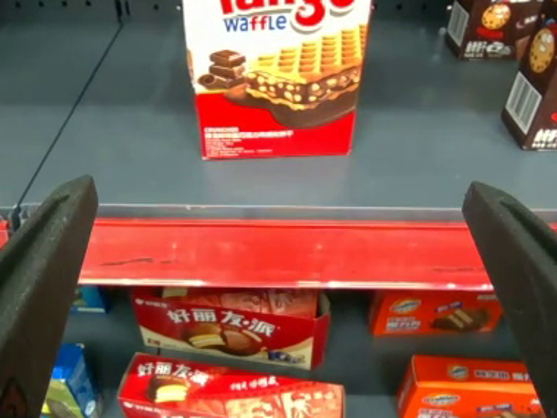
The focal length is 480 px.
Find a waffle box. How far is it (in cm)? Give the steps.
Location: (279, 40)
Edge pixels: (186, 52), (365, 52)
Size in pixels = 365 - 186 = 179 px
Real size ~ 11.2 cm
Depth = focal length * real size / size in pixels = 480 * 11.2 / 179 = 30.0 cm
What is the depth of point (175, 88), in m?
0.405
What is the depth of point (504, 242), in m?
0.106
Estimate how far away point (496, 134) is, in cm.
34.6
